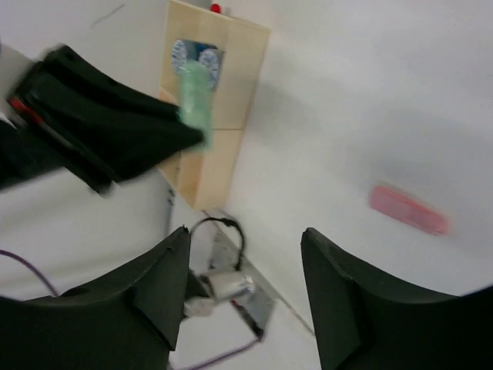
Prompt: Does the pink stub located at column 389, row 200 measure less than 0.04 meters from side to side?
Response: yes

